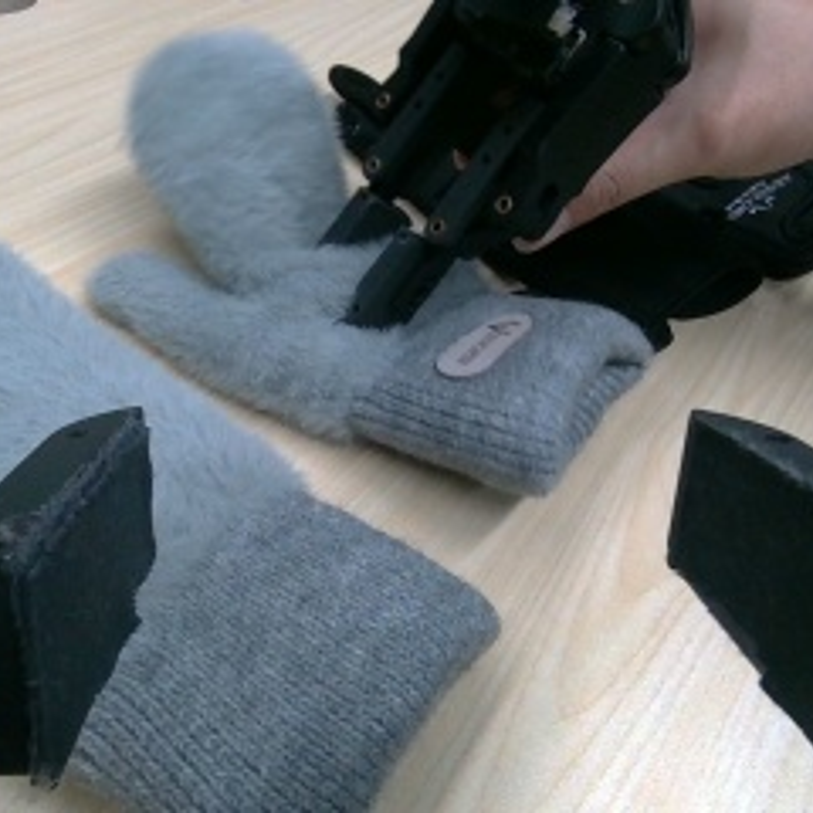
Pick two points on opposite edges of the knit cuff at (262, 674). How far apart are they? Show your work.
Actual span ≈ 5.8 cm
Opposite edges: (167, 603), (387, 767)
Span in pixels = √((387 - 167)² + (767 - 603)²) = 274 px
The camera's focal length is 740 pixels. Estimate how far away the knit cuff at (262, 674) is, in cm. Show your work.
Distance = focal length · actual span / span in pixels = 740 · 5.8 / 274 = 15.7 cm
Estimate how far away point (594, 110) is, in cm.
19.8
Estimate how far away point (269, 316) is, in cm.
23.9
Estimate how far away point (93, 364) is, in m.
0.21
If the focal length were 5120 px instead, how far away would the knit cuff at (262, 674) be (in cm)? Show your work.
Distance = focal length · actual span / span in pixels = 5120 · 5.8 / 274 = 108.4 cm
